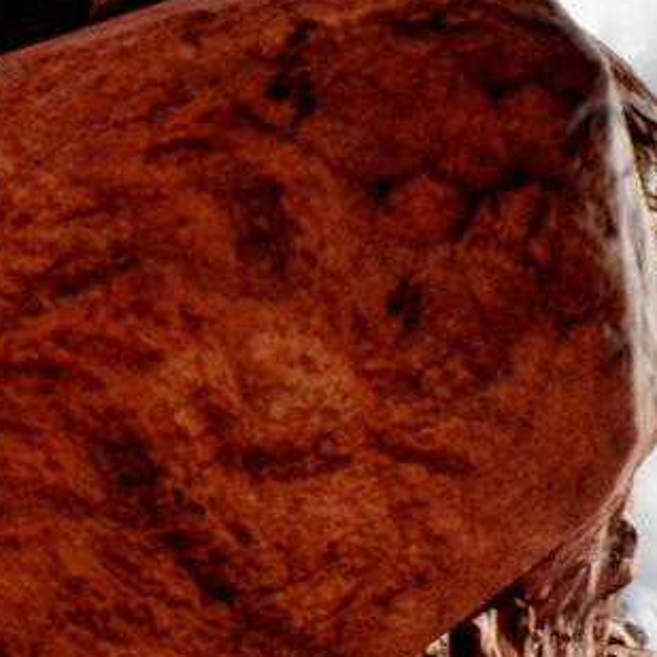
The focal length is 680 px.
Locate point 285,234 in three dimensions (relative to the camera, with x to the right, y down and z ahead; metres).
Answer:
(-0.15, -0.30, 2.41)

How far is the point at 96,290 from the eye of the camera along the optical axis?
7.79ft

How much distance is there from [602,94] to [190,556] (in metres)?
2.23

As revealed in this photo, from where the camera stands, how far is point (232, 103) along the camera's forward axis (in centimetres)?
259

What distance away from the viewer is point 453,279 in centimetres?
248

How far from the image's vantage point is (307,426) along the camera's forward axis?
2530 mm

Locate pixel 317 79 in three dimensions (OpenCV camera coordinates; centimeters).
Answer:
(-5, -82, 256)

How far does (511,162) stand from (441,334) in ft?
1.95

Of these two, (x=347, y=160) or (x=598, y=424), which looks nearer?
(x=347, y=160)

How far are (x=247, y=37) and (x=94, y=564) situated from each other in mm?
2061

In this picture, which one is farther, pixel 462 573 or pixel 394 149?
pixel 462 573

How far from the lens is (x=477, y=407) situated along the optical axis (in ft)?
8.63

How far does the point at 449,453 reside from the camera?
2.64m

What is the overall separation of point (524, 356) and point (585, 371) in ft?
1.17

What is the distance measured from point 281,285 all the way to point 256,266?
11 cm

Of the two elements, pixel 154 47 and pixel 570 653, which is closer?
pixel 154 47

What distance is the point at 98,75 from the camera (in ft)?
9.10

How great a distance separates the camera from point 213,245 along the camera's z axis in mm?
2397

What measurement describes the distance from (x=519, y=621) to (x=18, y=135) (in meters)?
5.29

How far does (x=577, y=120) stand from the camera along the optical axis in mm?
2534

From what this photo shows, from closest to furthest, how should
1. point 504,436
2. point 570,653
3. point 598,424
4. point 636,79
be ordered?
point 504,436, point 598,424, point 570,653, point 636,79

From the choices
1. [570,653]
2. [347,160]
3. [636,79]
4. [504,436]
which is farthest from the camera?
[636,79]

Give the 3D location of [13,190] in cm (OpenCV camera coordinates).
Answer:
(-118, -50, 261)
